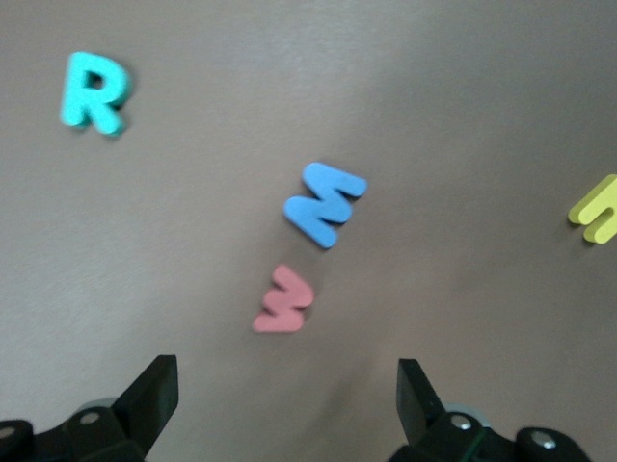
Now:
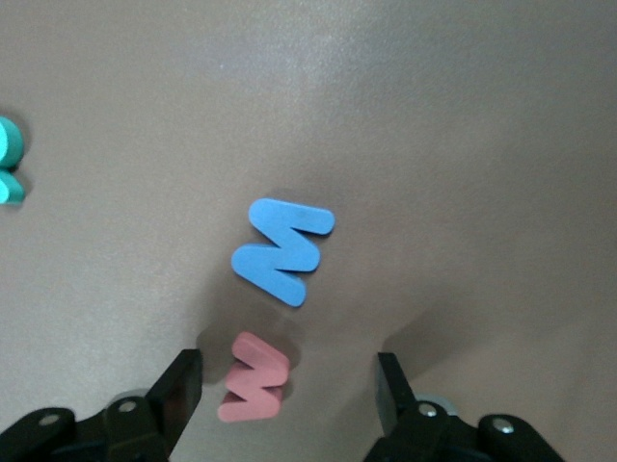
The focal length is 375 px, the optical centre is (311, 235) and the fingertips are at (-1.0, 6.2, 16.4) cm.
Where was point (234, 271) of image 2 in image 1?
[284, 215]
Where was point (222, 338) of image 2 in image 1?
[265, 266]
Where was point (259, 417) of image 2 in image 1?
[285, 330]
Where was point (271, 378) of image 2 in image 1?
[299, 301]
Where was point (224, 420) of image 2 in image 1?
[255, 329]
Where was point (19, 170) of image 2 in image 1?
[124, 109]
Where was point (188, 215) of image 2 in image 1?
[254, 166]
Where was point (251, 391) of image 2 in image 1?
[281, 309]
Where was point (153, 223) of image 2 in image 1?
[224, 169]
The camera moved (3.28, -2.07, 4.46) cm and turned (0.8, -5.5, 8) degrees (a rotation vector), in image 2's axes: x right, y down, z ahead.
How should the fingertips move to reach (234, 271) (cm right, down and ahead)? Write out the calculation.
In image 1: (284, 215)
Lens distortion: small
With the camera's turn undone = (284, 215) rotated by (-0.8, 5.5, -8) degrees = (318, 222)
Disparity in x = 318 - 234 = 84 px
Pixels from centre = 318 - 311 = 7 px
Depth = (focal length * move right - pixels from centre * move ahead) / disparity = (375 * 3.28 - 7 * 4.46) / 84 = (1230 - 31.22) / 84 = 1198.78 / 84 = 14.3 cm
Right of the camera = (x - centre x) * depth / focal length = (234 - 311) * 14.3 / 375 = -2.9 cm
Down from the camera = (y - centre y) * depth / focal length = (271 - 235) * 14.3 / 375 = 1.4 cm
Offset = (right, down, depth) - fingertips = (-2.9, 1.4, 14.3) - (-1.0, 6.2, 16.4) = (-1.9, -4.8, -2.1) cm
Is that point where the fingertips would close? no
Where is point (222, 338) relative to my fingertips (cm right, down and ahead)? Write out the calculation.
In image 1: (265, 266)
Lens distortion: small
With the camera's turn undone = (265, 266) rotated by (-0.8, 5.5, -8) degrees = (306, 275)
Disparity in x = 306 - 222 = 84 px
Pixels from centre = 306 - 311 = -5 px
Depth = (focal length * move right - pixels from centre * move ahead) / disparity = (375 * 3.28 - (-5) * 4.46) / 84 = (1230 - (-22.3)) / 84 = 1252.3 / 84 = 14.9 cm
Right of the camera = (x - centre x) * depth / focal length = (222 - 311) * 14.9 / 375 = -3.5 cm
Down from the camera = (y - centre y) * depth / focal length = (338 - 235) * 14.9 / 375 = 4.1 cm
Offset = (right, down, depth) - fingertips = (-3.5, 4.1, 14.9) - (-1.0, 6.2, 16.4) = (-2.5, -2.1, -1.5) cm
Is that point where the fingertips would close? no
